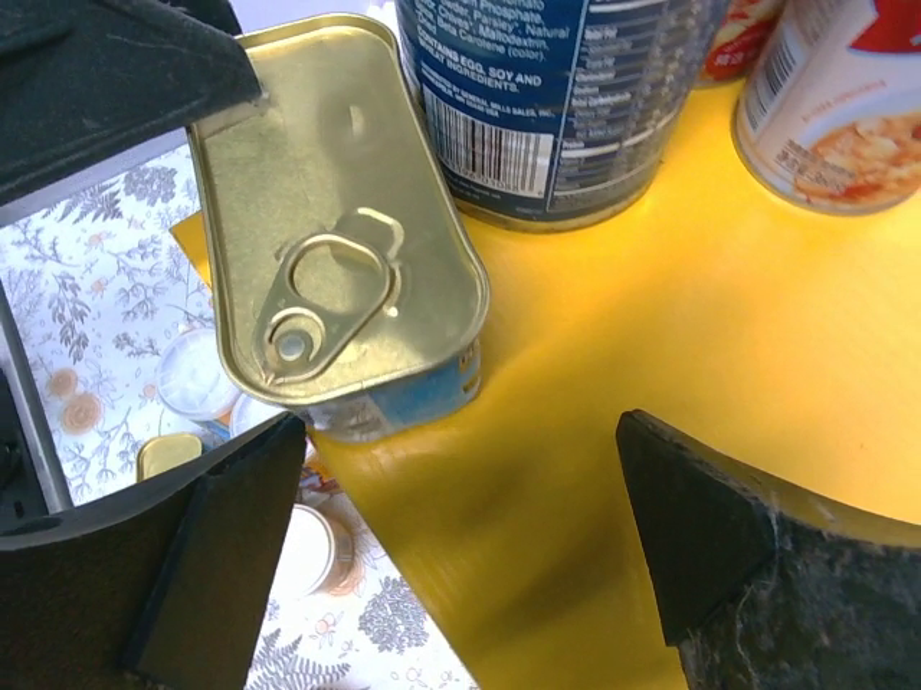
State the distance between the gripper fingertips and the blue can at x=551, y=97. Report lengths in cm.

Something like 8.1 centimeters.

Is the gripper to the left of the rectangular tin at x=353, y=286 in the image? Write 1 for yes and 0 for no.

0

